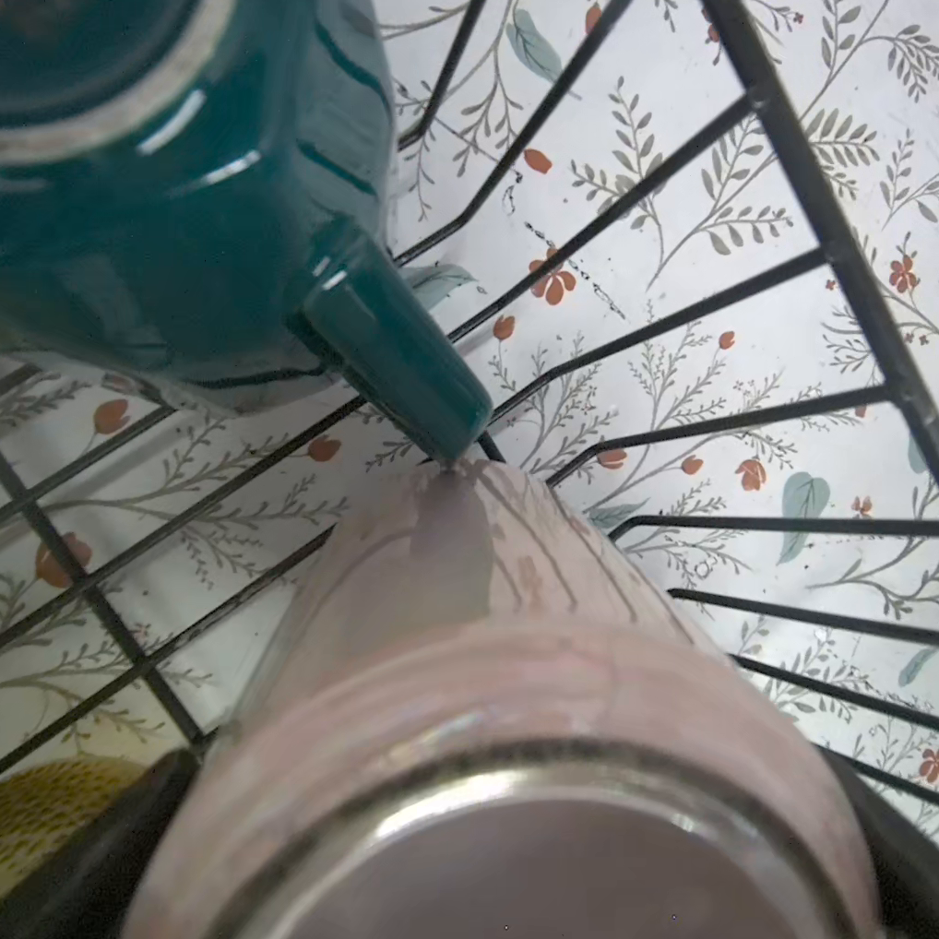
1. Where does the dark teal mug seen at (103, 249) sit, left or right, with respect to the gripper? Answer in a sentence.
The dark teal mug seen at (103, 249) is positioned to the gripper's left.
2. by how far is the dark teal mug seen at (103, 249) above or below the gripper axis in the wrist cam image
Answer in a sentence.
In the wrist camera image, the vertical offset of the dark teal mug seen at (103, 249) from the gripper's pointing line is 7.5 centimeters up.
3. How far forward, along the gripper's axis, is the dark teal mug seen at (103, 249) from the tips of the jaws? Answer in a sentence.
The along-axis distance from the fingertips to the dark teal mug seen at (103, 249) works out to 0.5 centimeters.
